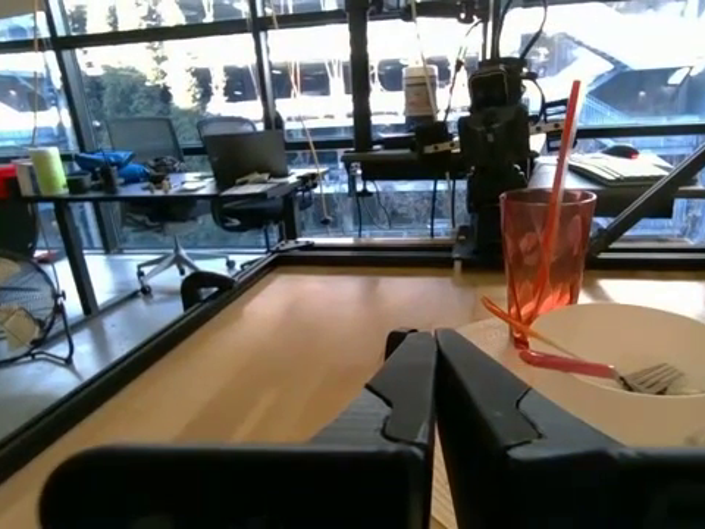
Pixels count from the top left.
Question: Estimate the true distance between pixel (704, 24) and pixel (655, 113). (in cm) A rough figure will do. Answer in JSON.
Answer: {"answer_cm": 50}

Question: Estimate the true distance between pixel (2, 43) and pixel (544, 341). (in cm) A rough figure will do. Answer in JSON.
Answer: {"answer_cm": 452}

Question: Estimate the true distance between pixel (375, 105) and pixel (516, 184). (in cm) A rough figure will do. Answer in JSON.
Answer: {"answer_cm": 61}

